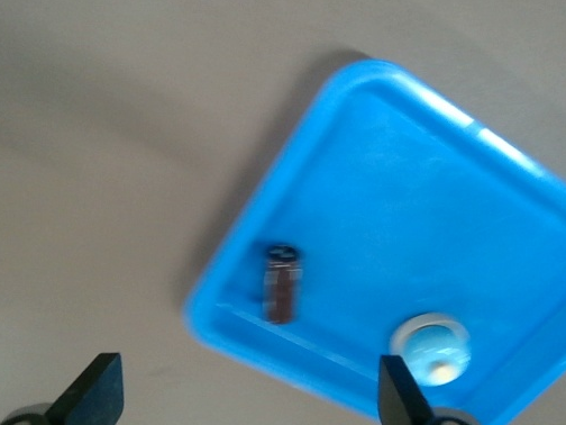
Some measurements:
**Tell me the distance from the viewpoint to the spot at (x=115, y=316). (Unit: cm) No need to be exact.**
Somewhere near 38 centimeters.

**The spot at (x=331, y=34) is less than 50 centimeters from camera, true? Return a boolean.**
True

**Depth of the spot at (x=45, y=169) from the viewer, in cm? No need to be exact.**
Maybe 33 centimeters.

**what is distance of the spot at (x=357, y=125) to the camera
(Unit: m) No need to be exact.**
Roughly 0.32 meters from the viewpoint.

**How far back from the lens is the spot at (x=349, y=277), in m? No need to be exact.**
Depth: 0.38 meters.

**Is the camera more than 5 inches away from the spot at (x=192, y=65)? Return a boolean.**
True

